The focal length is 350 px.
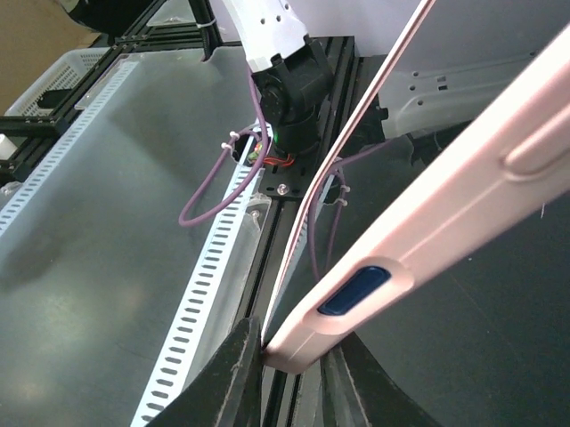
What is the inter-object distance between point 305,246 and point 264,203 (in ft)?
0.288

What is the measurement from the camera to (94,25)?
1.346 metres

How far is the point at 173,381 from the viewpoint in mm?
353

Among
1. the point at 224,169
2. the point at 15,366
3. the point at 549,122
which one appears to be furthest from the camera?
the point at 224,169

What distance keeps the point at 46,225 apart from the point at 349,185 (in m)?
0.452

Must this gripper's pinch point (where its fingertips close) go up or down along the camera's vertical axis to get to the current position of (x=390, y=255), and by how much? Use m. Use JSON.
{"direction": "up", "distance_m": 0.027}

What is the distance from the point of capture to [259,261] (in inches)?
16.46

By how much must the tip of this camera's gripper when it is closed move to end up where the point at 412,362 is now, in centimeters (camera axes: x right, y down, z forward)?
(12.0, 10.5, 22.7)

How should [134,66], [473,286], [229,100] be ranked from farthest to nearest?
[134,66] → [229,100] → [473,286]

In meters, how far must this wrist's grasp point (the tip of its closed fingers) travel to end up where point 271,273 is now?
0.313

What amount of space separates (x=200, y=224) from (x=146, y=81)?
42.3 centimetres

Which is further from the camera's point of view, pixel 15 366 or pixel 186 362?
pixel 15 366

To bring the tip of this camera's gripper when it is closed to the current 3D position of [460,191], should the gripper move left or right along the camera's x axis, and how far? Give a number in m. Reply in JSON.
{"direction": "right", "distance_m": 0.020}

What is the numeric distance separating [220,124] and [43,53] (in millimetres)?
3090

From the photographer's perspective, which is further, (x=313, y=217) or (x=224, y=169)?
(x=224, y=169)

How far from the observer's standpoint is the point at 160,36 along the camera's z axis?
84.0cm

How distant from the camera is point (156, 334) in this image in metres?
0.386

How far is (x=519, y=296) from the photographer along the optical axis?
1.113 ft

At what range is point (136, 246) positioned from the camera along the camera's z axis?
465 mm

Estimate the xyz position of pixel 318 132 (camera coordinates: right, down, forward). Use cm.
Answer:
(5.2, -11.4, 48.8)

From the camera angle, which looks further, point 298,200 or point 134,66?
point 134,66

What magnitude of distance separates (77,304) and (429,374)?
0.405 m

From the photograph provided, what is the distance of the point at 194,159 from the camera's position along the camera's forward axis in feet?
1.795

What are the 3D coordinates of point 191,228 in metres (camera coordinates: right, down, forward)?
(-0.121, 0.018, 0.467)

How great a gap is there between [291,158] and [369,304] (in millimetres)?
429

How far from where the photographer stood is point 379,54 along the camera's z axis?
0.637m

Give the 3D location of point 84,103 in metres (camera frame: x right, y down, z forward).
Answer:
(-0.409, -0.230, 0.715)
